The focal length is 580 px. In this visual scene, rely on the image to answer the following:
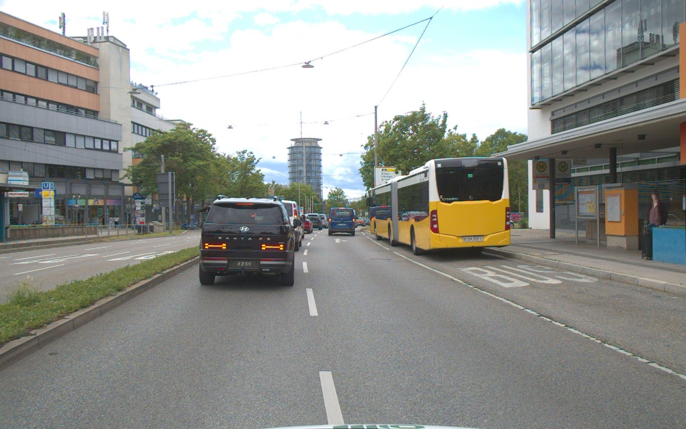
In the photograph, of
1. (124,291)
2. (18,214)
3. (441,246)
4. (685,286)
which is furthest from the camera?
(18,214)

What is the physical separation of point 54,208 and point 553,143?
5160cm

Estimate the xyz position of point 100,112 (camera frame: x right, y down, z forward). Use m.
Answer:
(-33.91, -12.79, 78.80)

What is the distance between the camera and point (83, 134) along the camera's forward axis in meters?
72.2

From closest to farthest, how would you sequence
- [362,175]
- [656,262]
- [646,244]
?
[656,262] < [646,244] < [362,175]

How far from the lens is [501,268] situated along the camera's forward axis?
15.0m

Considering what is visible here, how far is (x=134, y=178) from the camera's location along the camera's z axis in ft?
233

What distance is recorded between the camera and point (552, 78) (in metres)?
31.8

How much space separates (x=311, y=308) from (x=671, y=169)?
19.2 meters

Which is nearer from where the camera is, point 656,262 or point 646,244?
point 656,262

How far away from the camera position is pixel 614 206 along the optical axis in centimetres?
1835

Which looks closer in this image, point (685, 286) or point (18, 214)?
point (685, 286)

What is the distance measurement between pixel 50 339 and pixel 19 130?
66.5 m

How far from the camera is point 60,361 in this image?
5855 millimetres

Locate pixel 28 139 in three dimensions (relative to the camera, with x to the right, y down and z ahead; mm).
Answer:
(-35611, -7604, 64154)

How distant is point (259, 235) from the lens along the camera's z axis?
414 inches

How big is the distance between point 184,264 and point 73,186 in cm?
6337

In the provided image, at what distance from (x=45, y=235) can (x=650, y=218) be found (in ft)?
141

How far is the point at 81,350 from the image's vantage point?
6304 mm

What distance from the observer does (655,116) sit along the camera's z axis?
1382cm

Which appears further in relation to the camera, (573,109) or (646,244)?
(573,109)

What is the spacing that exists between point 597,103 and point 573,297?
20729 mm

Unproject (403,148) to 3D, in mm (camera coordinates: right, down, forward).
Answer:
(3338, -3629, 35189)
